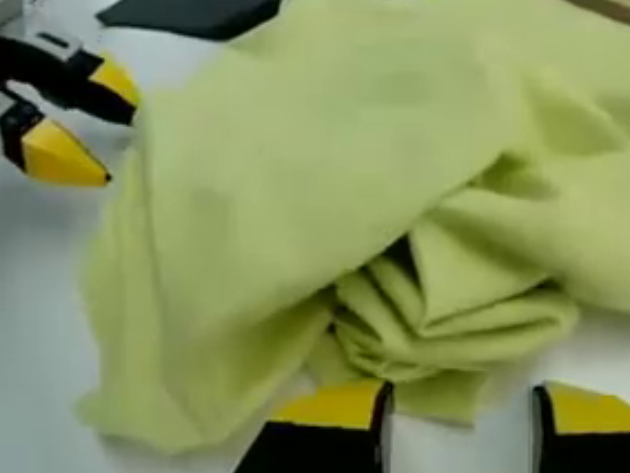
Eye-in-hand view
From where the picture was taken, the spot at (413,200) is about 4.4 in away.
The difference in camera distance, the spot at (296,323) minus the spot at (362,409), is 1.2 in.
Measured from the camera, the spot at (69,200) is 9.6 in away.
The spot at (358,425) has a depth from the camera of 3.7 in.
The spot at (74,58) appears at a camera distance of 9.5 in.
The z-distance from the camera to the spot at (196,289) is 4.9 in.
